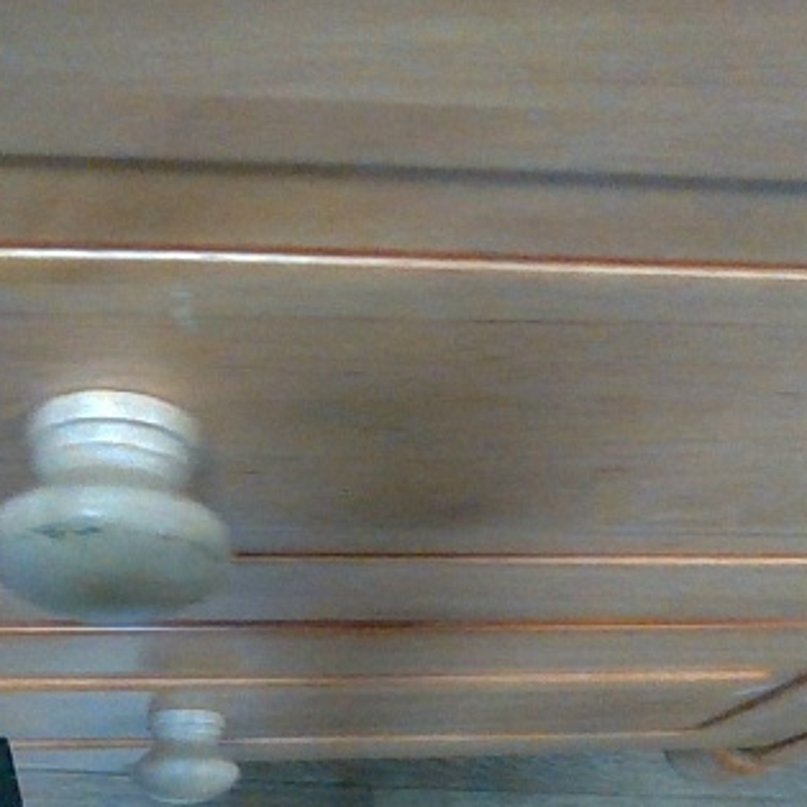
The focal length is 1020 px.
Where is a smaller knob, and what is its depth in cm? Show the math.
Pixel: (183, 769)
Opposite edges: (187, 710), (187, 803)
Apparent size = 803 − 710 = 93 px
Physical size ≈ 2.2 cm
Distance from the camera = focal length × physical size / apparent size = 1020 × 2.2 / 93 = 24.1 cm
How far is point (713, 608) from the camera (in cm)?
17.3
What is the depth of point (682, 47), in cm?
6.6
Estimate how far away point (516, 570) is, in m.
0.149
